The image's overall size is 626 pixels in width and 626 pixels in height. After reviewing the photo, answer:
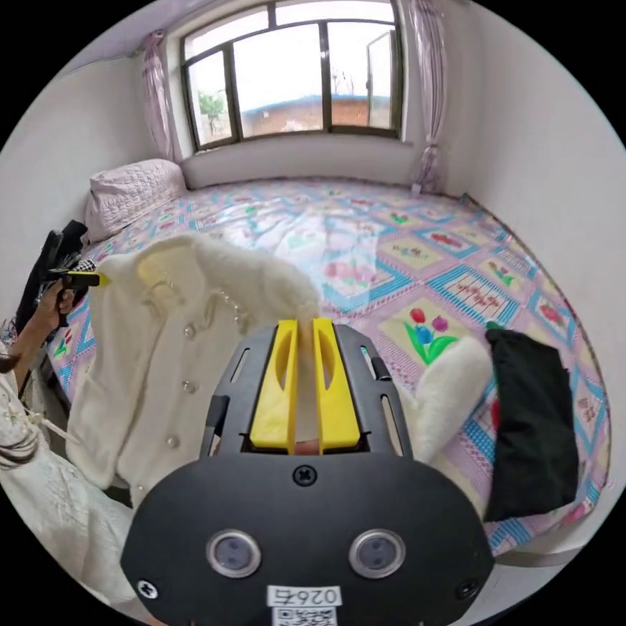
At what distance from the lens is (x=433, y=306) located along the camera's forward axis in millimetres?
486

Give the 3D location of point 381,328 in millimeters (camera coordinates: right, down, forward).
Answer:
(156, 33, 444)

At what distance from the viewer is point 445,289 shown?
53.3cm

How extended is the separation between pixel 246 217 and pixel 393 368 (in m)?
0.97

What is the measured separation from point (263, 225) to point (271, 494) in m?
0.95

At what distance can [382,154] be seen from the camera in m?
1.36

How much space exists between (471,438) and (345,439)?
0.39 metres

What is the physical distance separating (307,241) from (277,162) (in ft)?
4.62

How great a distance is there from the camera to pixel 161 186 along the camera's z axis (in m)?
1.44

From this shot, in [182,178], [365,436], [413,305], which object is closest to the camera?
[365,436]

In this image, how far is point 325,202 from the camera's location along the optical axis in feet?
3.47

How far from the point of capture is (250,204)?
3.641 ft

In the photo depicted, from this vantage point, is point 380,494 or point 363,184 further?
point 363,184

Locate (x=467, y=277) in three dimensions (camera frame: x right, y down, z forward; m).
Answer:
(0.539, -0.131, 0.582)

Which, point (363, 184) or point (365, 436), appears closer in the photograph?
point (365, 436)

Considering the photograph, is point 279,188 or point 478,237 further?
point 279,188

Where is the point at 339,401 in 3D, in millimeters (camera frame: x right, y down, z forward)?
(10, 33, 71)

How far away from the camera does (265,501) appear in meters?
0.04

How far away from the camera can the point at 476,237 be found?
32.93 inches

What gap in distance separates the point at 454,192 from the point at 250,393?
215.4 centimetres

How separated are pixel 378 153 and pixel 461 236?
1116 millimetres

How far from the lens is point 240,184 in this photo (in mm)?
1623

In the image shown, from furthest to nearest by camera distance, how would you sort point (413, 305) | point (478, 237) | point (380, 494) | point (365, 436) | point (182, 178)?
point (182, 178) → point (478, 237) → point (413, 305) → point (365, 436) → point (380, 494)
